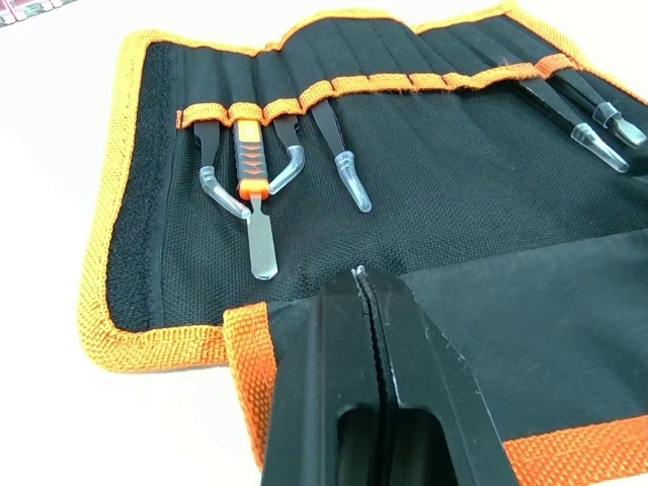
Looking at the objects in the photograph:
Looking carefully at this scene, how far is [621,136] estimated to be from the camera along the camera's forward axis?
150 millimetres

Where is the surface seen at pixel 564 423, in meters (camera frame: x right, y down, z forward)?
(0.053, 0.040, 0.087)

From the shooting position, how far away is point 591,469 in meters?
0.08

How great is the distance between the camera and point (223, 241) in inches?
4.63

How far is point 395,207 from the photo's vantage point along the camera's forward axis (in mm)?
121

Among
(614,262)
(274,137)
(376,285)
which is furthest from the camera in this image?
(274,137)

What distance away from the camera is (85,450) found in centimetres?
9.0

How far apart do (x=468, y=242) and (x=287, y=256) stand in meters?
0.05

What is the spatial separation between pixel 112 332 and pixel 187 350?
2.2cm

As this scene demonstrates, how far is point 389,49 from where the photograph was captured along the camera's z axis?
0.584 feet

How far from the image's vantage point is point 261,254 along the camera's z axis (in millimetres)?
113

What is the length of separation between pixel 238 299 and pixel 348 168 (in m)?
0.06

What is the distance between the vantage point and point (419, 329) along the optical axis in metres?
0.07

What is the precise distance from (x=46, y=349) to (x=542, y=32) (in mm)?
251

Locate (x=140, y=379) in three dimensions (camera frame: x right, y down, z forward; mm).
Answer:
(-46, 34, 99)

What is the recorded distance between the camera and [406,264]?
0.11m

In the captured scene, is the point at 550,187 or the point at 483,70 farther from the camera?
the point at 483,70

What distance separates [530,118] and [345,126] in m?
0.08

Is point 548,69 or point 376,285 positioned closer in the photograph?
point 376,285

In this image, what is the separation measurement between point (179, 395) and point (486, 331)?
7.7 cm

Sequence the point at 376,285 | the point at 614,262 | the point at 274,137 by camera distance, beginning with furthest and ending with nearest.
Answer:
the point at 274,137
the point at 614,262
the point at 376,285

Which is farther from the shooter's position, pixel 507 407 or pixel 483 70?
pixel 483 70

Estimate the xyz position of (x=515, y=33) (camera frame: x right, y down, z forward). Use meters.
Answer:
(0.099, -0.108, 0.203)
